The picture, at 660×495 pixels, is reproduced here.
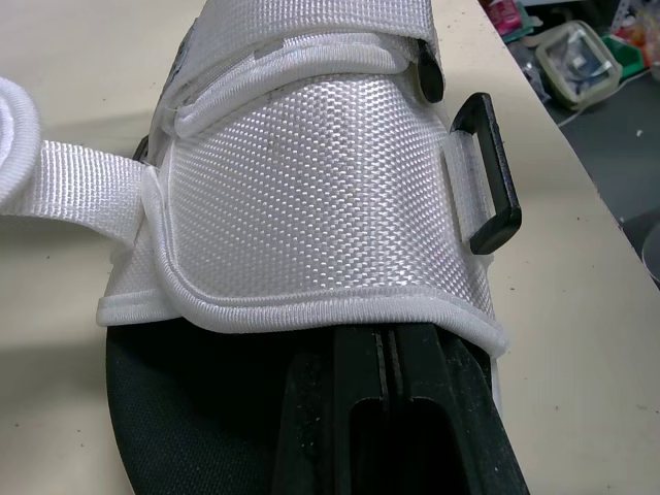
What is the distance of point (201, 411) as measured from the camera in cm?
9.6

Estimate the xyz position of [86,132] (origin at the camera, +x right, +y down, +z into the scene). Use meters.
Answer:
(-0.117, -0.056, 0.191)

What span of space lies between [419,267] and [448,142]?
42mm

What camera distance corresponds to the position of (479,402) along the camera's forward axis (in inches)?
2.45

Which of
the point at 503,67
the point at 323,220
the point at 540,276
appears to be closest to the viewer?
the point at 323,220

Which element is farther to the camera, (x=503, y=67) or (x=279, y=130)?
(x=503, y=67)

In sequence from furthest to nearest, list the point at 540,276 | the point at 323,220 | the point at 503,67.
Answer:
1. the point at 503,67
2. the point at 540,276
3. the point at 323,220

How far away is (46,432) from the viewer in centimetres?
10.4

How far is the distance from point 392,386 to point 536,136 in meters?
0.14

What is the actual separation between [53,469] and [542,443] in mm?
119

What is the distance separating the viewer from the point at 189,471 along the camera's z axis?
8.9 cm

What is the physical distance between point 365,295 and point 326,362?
1.3 cm

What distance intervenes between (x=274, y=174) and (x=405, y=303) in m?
0.04

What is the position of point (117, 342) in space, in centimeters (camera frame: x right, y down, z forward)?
(-5.7, 2.5, 10.8)

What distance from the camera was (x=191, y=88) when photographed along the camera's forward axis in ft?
0.33

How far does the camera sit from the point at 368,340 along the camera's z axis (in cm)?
6.5

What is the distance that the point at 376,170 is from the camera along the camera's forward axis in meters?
0.08

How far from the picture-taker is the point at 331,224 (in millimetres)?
76

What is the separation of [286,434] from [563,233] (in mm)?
118

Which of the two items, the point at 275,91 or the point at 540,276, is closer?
the point at 275,91

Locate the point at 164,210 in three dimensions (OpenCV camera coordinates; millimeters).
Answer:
(-40, -9, 96)

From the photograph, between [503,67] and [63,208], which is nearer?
[63,208]

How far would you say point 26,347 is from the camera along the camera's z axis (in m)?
0.12
